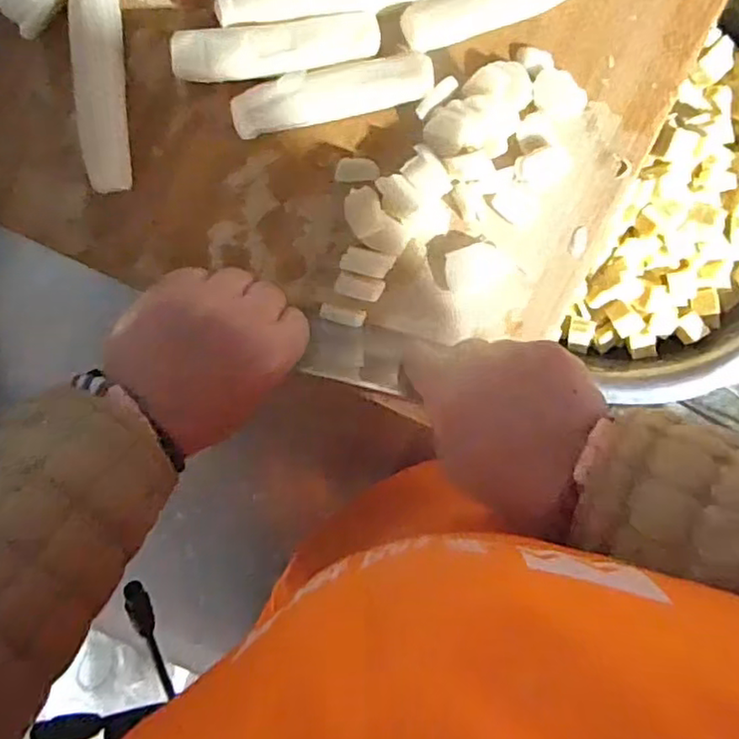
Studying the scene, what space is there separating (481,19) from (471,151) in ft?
0.28

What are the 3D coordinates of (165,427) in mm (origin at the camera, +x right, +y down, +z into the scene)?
(-99, 26, 311)

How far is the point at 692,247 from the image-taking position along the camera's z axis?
687 mm

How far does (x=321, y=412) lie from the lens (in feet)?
1.66

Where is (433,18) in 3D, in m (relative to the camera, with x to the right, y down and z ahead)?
(0.041, -0.227, 0.381)

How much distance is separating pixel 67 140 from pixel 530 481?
36.0 centimetres

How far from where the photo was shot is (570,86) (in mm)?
402

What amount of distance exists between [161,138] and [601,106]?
29.7cm

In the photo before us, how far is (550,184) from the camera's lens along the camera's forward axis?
0.42 meters

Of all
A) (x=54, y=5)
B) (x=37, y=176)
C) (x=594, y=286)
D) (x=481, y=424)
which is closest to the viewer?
(x=481, y=424)

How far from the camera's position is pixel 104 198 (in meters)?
0.40

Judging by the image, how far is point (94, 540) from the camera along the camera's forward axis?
28.9cm

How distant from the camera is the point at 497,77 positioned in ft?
1.25

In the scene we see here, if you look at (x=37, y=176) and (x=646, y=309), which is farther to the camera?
(x=646, y=309)

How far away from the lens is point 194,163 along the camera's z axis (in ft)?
1.37

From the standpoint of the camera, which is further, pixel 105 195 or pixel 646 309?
pixel 646 309

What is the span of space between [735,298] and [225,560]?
0.60m

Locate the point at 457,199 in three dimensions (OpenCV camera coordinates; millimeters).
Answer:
(59, -117, 421)

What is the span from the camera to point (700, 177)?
66.3cm

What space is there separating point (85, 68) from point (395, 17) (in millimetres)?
201

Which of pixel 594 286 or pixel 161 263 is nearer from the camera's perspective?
pixel 161 263

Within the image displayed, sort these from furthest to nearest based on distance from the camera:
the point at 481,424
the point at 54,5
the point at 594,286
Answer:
the point at 594,286
the point at 54,5
the point at 481,424

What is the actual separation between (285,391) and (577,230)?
24.4cm
